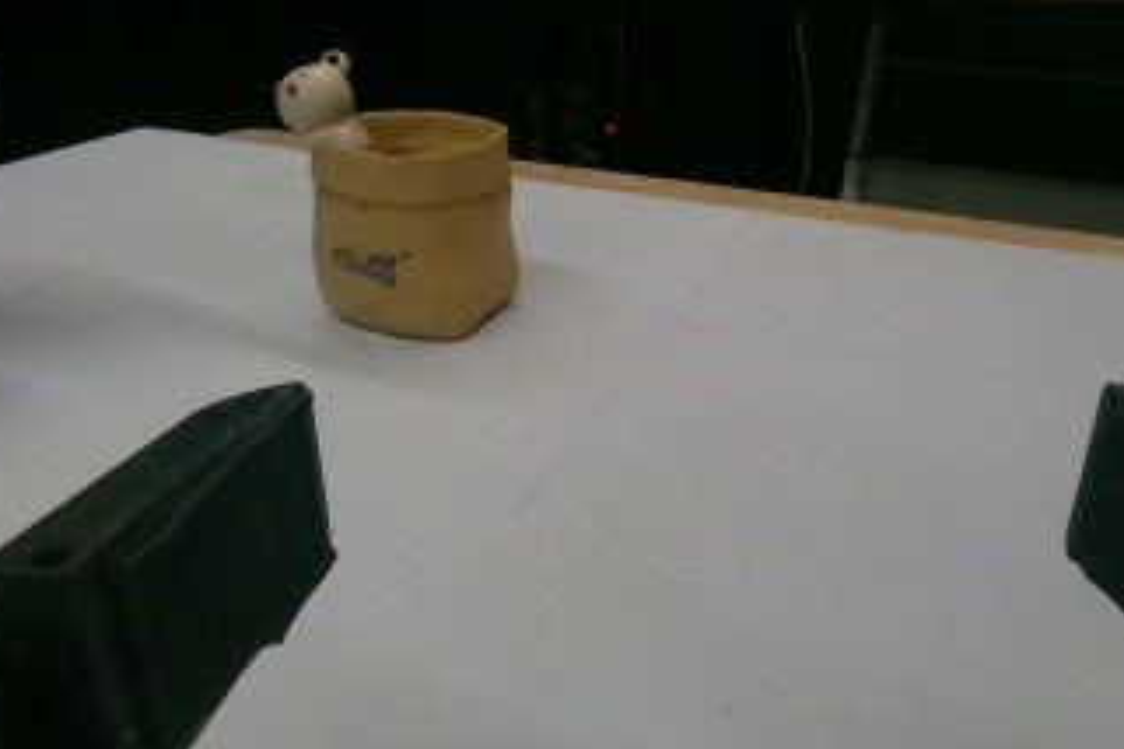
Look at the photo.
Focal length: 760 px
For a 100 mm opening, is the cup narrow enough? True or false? True
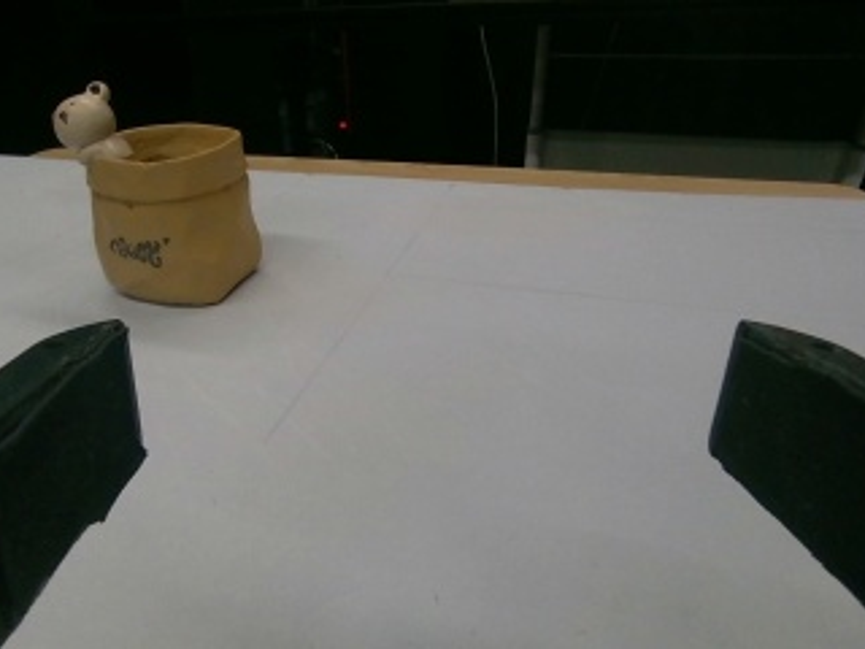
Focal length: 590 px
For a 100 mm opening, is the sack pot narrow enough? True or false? True
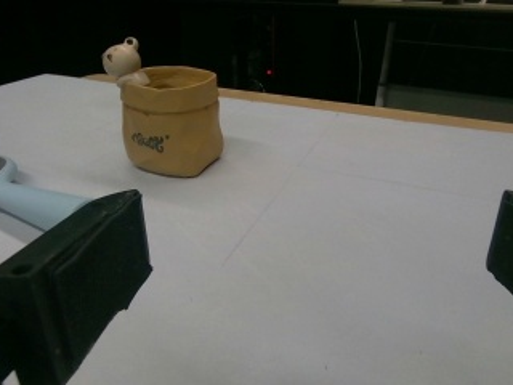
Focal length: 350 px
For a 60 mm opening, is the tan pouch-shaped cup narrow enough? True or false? False
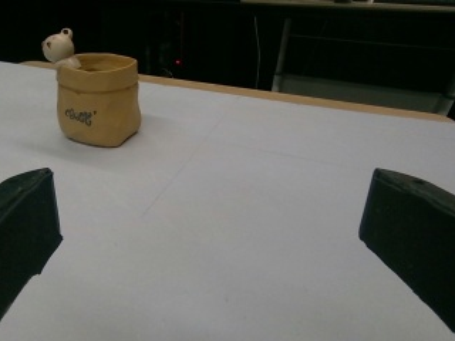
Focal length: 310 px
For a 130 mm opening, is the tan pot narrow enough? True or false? True
